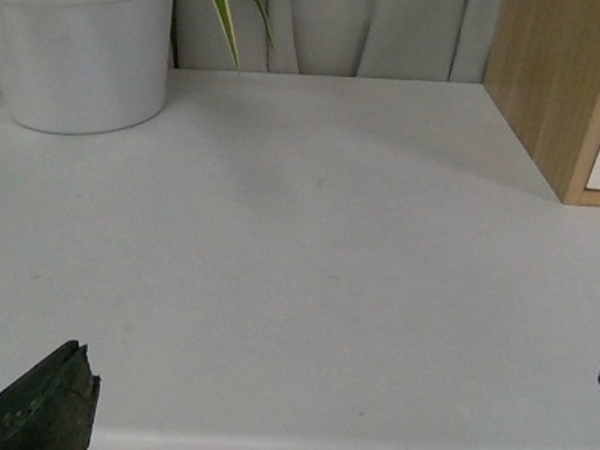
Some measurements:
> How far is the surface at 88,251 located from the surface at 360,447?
21.8 cm
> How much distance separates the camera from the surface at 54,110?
52.2 cm
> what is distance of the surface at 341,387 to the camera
30.5 cm
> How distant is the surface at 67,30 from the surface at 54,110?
7.5 cm
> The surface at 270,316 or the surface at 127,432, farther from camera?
the surface at 270,316
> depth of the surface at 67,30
47.8 cm
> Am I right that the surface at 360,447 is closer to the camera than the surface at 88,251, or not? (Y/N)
Y
